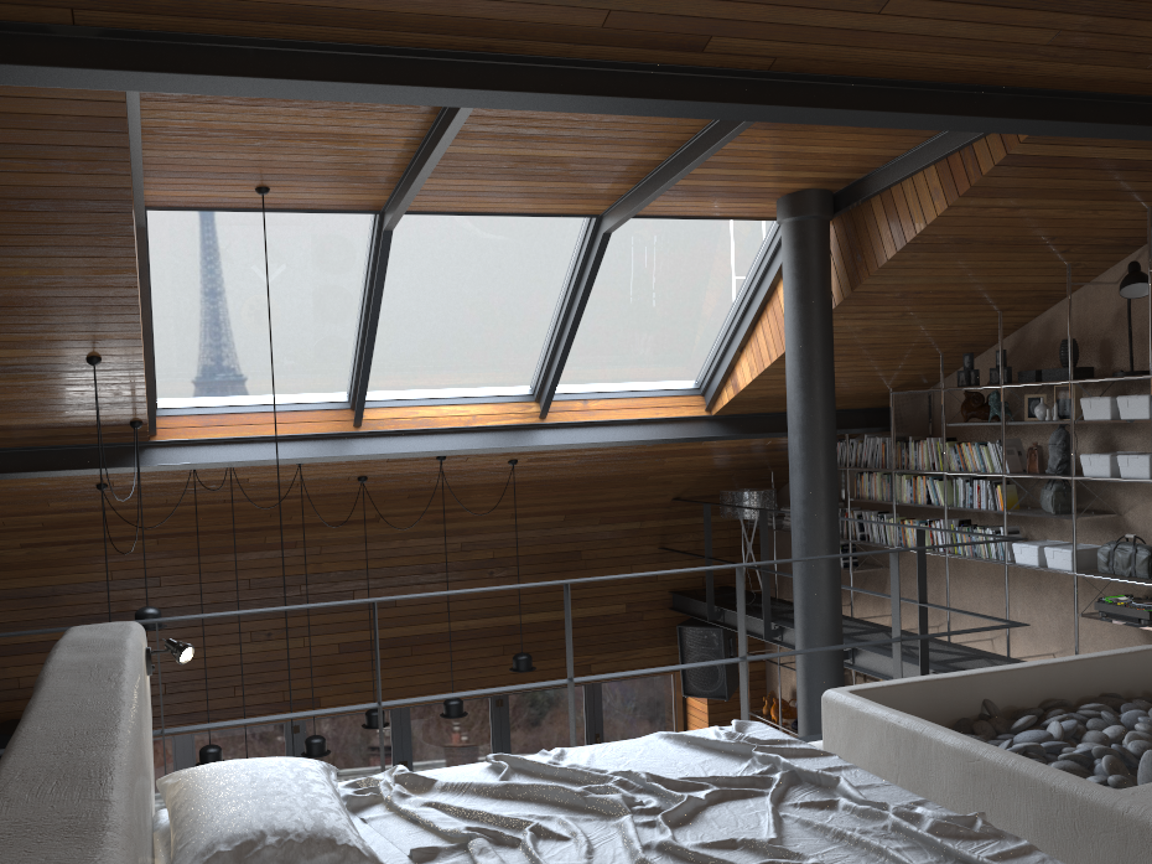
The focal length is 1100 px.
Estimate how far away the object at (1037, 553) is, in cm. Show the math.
Opposite edges: (1011, 544), (1062, 544)
Actual size: about 32.4 cm
Apparent size = 1062 - 1011 = 51 px
Depth = focal length * actual size / apparent size = 1100 * 32.4 / 51 = 698.8 cm
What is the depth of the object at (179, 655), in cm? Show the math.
Opposite edges: (147, 661), (194, 648)
Actual size: about 14.4 cm
Apparent size = sqrt((194 - 147)^2 + (661 - 648)^2) = 49 px
Depth = focal length * actual size / apparent size = 1100 * 14.4 / 49 = 323.3 cm
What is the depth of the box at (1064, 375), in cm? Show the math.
Opposite edges: (1041, 375), (1094, 372)
Actual size: about 33.2 cm
Apparent size = sqrt((1094 - 1041)^2 + (375 - 372)^2) = 53 px
Depth = focal length * actual size / apparent size = 1100 * 33.2 / 53 = 689.1 cm
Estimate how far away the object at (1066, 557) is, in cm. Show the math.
Opposite edges: (1044, 555), (1096, 558)
Actual size: about 32.2 cm
Apparent size = sqrt((1096 - 1044)^2 + (558 - 555)^2) = 52 px
Depth = focal length * actual size / apparent size = 1100 * 32.2 / 52 = 681.2 cm
